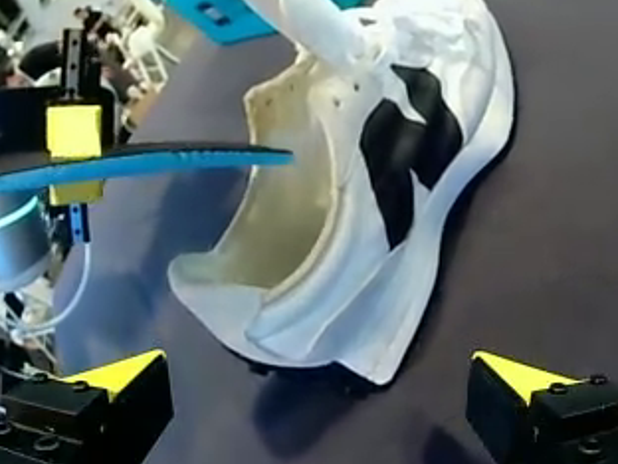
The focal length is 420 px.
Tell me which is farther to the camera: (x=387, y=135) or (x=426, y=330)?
(x=426, y=330)

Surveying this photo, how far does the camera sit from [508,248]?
20.5 cm

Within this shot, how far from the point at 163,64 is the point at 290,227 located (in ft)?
8.49

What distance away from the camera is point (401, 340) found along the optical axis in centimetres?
21.4

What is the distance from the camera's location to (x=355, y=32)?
192 mm

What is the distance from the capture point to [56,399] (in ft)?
0.24

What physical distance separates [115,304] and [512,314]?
0.51 m

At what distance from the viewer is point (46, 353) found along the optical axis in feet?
10.32

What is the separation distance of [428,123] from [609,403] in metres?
0.17

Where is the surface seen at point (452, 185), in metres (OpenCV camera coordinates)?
(0.081, -0.026, 0.224)

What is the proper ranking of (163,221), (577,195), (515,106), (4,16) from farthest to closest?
(4,16)
(163,221)
(515,106)
(577,195)

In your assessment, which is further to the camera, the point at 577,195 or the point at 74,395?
the point at 577,195

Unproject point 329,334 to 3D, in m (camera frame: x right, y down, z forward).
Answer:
(0.010, 0.048, 0.192)

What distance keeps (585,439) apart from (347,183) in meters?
0.14

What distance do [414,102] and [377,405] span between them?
16.8cm

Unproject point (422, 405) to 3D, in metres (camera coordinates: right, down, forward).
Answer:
(0.059, 0.093, 0.202)

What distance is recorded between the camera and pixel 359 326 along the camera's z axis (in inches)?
7.94

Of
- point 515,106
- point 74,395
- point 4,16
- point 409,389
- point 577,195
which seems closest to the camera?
point 74,395

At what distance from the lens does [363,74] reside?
188 mm

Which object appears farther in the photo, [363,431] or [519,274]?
[363,431]

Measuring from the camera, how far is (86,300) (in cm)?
63.8

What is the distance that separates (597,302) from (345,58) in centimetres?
16.8

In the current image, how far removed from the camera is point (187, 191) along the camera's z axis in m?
0.51
